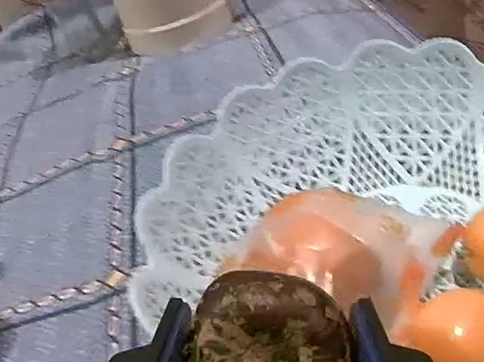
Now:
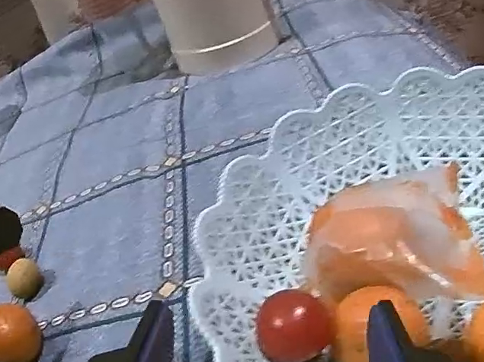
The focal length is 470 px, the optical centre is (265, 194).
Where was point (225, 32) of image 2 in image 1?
[178, 10]
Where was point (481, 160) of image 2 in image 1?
[442, 137]
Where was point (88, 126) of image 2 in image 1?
[39, 111]
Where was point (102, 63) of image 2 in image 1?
[54, 46]
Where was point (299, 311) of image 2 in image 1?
hidden
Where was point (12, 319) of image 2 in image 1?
out of view
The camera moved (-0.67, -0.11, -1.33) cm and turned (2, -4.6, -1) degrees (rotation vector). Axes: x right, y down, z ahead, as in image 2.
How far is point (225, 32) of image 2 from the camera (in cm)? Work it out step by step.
In image 1: (178, 10)
Lens distortion: too large to triangulate
Depth by eye ≈ 45.4 cm
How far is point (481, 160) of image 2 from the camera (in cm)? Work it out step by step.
In image 1: (442, 137)
Lens distortion: too large to triangulate
Depth by eye ≈ 24.3 cm
